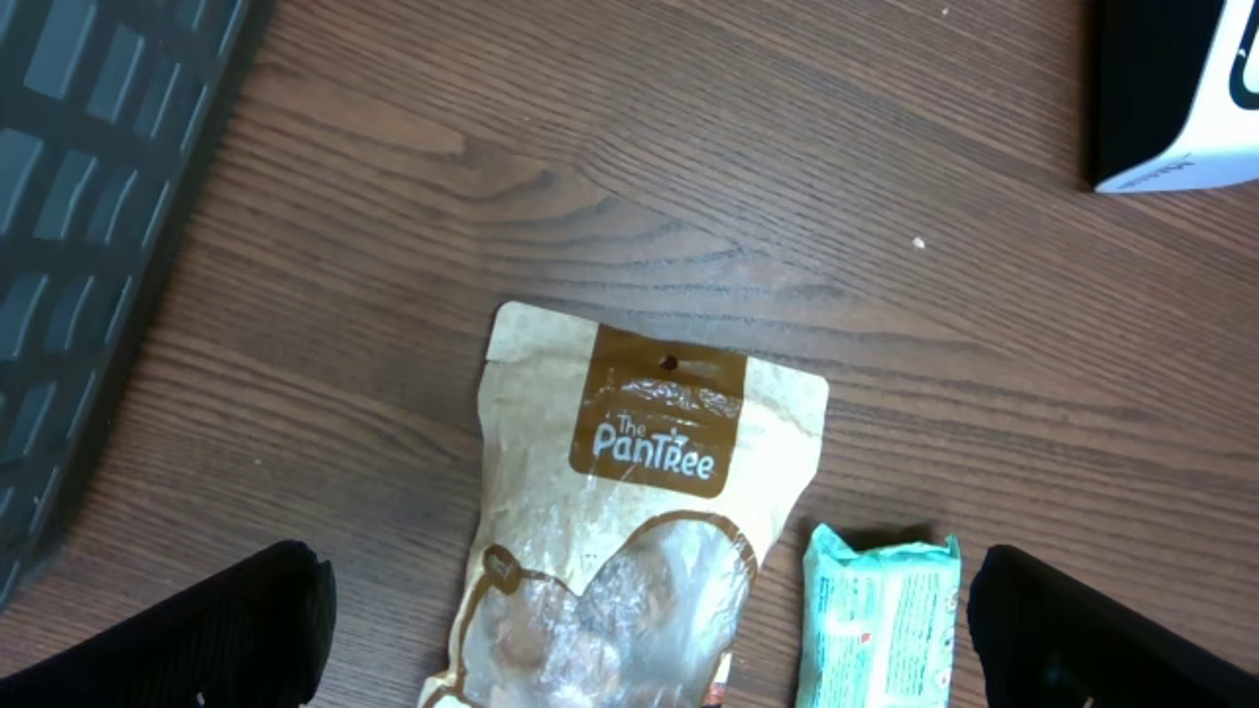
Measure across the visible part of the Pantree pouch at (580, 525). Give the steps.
Real span ≈ 12.6 cm
Opposite edges: (483, 507), (759, 560)
Span in pixels = √((759 − 483)² + (560 − 507)²) = 281 px
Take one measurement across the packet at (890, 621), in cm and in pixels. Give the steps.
Real span ≈ 6.8 cm
Opposite edges: (805, 616), (952, 625)
Span in pixels = √((952 − 805)² + (625 − 616)²) = 147 px
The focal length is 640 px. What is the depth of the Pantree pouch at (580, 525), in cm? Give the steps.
Distance = focal length × real span ÷ span in pixels = 640 × 12.6 ÷ 281 = 28.7 cm
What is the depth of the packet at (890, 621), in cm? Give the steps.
Distance = focal length × real span ÷ span in pixels = 640 × 6.8 ÷ 147 = 29.6 cm
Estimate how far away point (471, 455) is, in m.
0.29
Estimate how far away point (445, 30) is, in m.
0.28
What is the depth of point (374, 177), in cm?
27.7
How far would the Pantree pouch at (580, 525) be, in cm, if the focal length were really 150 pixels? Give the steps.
Distance = focal length × real span ÷ span in pixels = 150 × 12.6 ÷ 281 = 6.7 cm
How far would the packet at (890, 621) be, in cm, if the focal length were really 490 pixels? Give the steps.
Distance = focal length × real span ÷ span in pixels = 490 × 6.8 ÷ 147 = 22.7 cm
